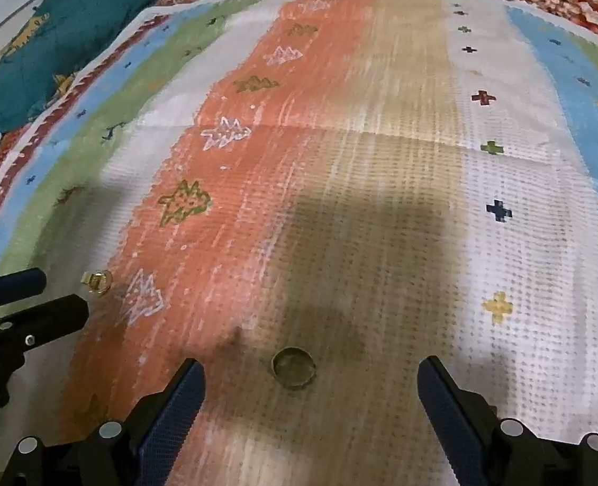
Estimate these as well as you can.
Query: depth from camera for pixel (243,102)
(Unit: millimetres)
Result: About 255 mm from the camera.
Query: From this vantage point, how far off is pixel (211,343), in millimetres?
Result: The camera is 152 mm from pixel (211,343).
Query: What's the distance between pixel (143,296) and pixel (211,343), in millimetres?
Result: 56 mm or so.
Query: whether pixel (143,296) is farther from the viewer than pixel (234,109)
(yes/no)
Result: no
Query: Quick sanity check: pixel (97,111) more than 140 mm out from the camera? (yes/no)
Result: yes
Query: What's the z-distance of pixel (468,75) from the camera, in millimetres?
Result: Approximately 236 mm.
Query: Depth reading at pixel (70,237), in millimetres?
Result: The depth is 214 mm.
Query: Report the point-to-point distance between pixel (97,111) and pixel (243,102). (Unit: millimetres)
Result: ~223 mm
